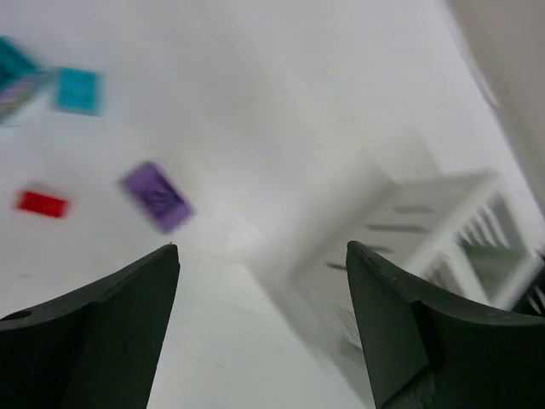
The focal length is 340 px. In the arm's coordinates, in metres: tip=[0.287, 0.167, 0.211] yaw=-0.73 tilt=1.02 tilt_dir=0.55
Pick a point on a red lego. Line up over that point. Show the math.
Red lego: pixel (35, 202)
Spot straight below the gripper: (187, 243)
Error right in the picture: about -0.121 m
Error up in the picture: about 0.034 m
Picture right, in the arm's axes = (cos(yaw), sin(yaw)) = (cos(-0.73), sin(-0.73)) = (0.745, -0.667)
Picture up, in the arm's axes = (-sin(yaw), cos(yaw)) = (0.667, 0.745)
Move = error right * picture right + error up * picture up = -0.121 * (0.745, -0.667) + 0.034 * (0.667, 0.745) = (-0.067, 0.106) m
New position = tip + move = (0.287, 0.167) + (-0.067, 0.106) = (0.220, 0.273) m
Length of the move = sqrt((-0.067)^2 + 0.106^2) = 0.125 m
Lined up before the move (within 0.02 m)? 0.125 >= 0.02, so no
